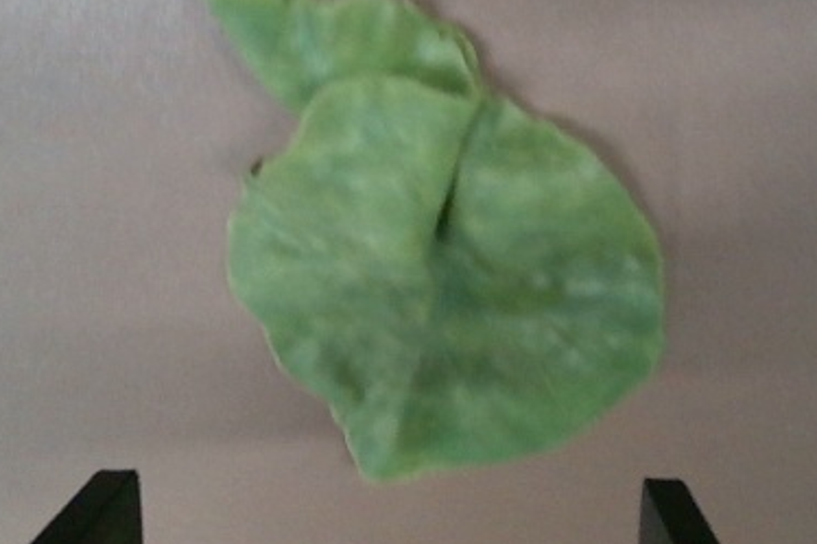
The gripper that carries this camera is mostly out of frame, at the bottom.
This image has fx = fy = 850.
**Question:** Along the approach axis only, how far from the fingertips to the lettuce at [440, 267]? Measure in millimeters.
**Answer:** Close to 49 mm.

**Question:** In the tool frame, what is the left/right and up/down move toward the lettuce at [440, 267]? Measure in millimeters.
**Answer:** Move the gripper 9 mm right and 41 mm up.

